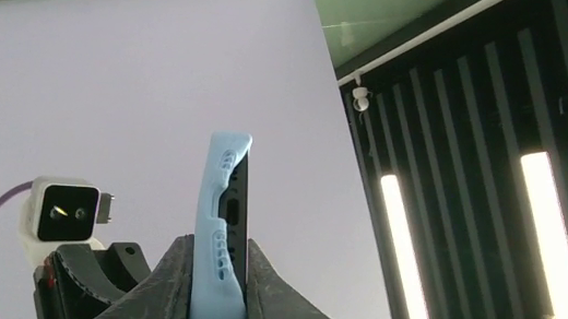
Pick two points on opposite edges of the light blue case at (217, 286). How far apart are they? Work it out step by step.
Real span ≈ 1.0 cm
Opposite edges: (191, 285), (240, 287)
Span in the image = √((240 − 191)² + (287 − 285)²) = 49 px
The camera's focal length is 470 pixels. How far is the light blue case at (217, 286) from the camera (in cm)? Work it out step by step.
Distance = focal length × real span / span in the image = 470 × 1.0 / 49 = 9.6 cm
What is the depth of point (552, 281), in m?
1.826
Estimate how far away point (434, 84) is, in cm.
226.2
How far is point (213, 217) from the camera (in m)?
0.113
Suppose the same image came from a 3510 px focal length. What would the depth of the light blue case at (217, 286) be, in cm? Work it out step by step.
Distance = focal length × real span / span in the image = 3510 × 1.0 / 49 = 71.6 cm
